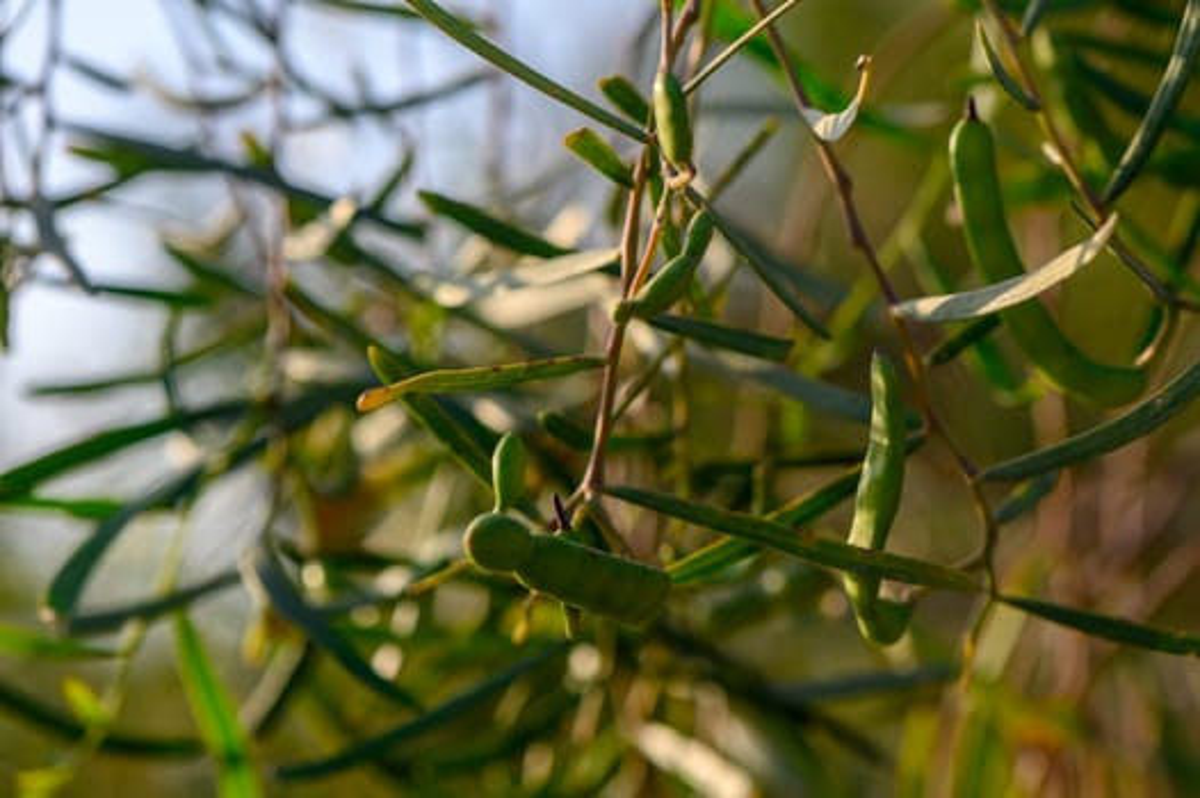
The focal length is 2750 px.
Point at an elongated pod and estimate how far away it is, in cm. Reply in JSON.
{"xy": [1009, 265], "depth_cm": 46.9}
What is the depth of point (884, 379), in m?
0.44
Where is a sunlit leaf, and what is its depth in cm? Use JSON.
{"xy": [801, 543], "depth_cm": 44.3}
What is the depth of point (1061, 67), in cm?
60.4
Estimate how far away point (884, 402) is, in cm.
43.6
